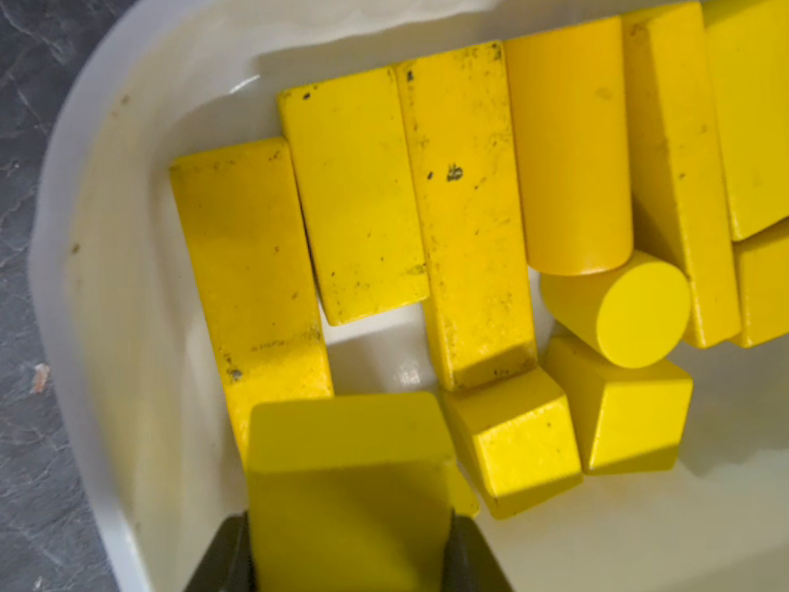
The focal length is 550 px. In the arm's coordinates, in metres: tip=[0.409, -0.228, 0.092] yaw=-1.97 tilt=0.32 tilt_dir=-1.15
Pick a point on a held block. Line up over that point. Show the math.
Held block: at (348, 444)
Where the gripper would land: (345, 551)
Offset right in the picture ≈ -0.001 m
Offset up in the picture ≈ 0.025 m
Picture right, in the arm's axes = (cos(yaw), sin(yaw)) = (cos(-1.97), sin(-1.97)) = (-0.389, -0.921)
Picture up, in the arm's axes = (-sin(yaw), cos(yaw)) = (0.921, -0.389)
Move = offset right × picture right + offset up × picture up = -0.001 × (-0.389, -0.921) + 0.025 × (0.921, -0.389) = (0.023, -0.009) m
Goal = tip + move = (0.409, -0.228) + (0.023, -0.009) = (0.432, -0.237) m
Distance to move = √(0.023² + (-0.009)²) = 0.025 m
Lined up before moving (within 0.02 m)? 0.025 ≥ 0.02, so no
